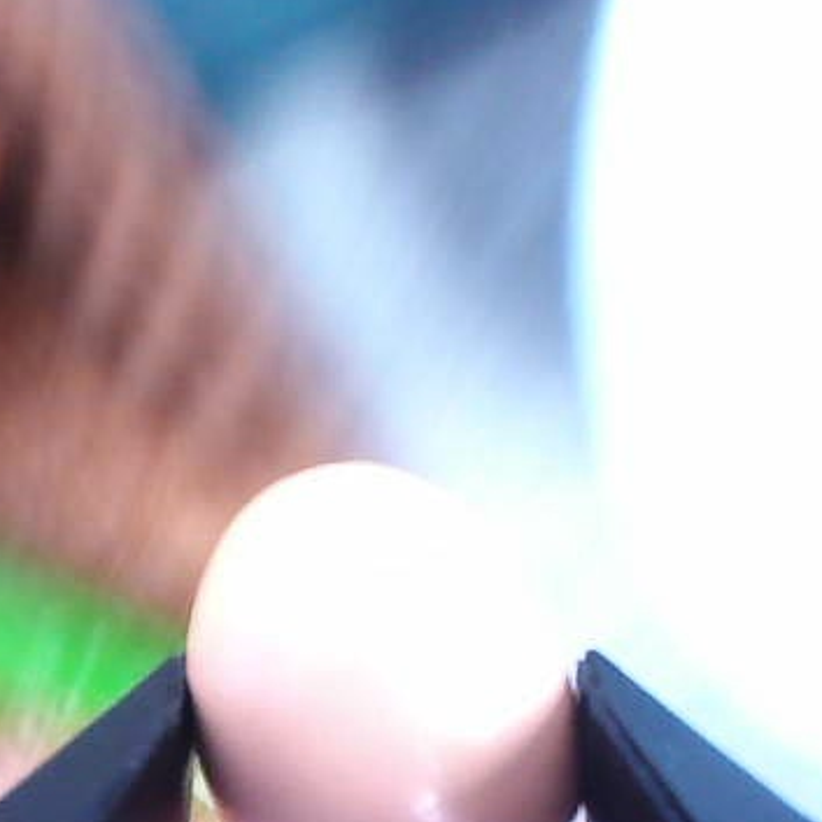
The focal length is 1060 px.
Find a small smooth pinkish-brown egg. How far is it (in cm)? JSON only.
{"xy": [380, 662], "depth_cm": 10.9}
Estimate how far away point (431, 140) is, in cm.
29.9
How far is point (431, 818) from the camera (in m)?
0.107
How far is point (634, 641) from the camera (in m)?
0.282
